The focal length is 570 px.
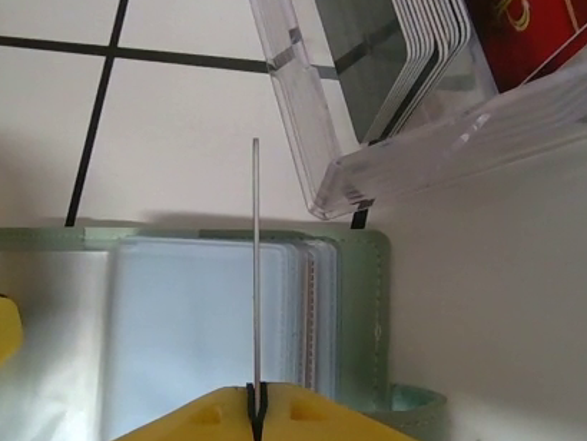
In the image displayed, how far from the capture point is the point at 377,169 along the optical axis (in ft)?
0.439

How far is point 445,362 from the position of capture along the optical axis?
0.155 m

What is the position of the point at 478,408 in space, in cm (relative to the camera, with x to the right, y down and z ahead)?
(4.8, 4.9, 15.2)

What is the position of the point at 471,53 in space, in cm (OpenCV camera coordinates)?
(3.4, -3.2, 11.1)

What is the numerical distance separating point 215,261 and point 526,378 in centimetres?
9.1

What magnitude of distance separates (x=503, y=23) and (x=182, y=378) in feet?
0.424

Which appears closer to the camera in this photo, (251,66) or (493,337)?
(493,337)

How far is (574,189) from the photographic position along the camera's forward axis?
151 mm

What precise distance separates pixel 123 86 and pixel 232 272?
78 mm

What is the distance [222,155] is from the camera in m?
0.180

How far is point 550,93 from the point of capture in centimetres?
10.8

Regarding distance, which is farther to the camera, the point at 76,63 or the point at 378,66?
the point at 76,63

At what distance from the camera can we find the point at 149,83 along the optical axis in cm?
19.1

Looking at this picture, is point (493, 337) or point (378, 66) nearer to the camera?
point (378, 66)

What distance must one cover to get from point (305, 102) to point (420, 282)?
62mm

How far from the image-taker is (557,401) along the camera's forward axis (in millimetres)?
147

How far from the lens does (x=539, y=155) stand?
15.4 centimetres

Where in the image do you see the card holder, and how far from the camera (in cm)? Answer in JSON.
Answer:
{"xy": [17, 236], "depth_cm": 19.9}

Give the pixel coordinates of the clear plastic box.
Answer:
(289, 105)
